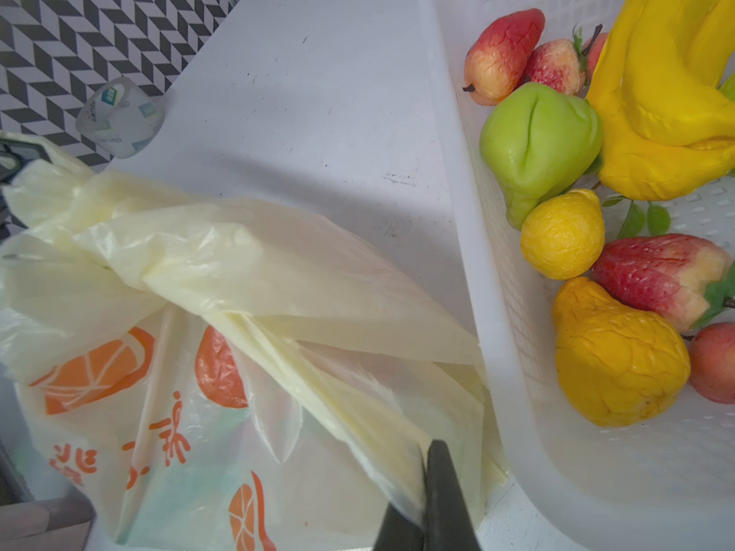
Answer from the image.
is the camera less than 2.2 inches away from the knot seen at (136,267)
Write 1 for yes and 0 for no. 0
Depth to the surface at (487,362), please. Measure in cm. 11.8 centimetres.
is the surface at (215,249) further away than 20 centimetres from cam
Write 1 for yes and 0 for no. 0
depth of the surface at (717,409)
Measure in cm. 13.4 centimetres.
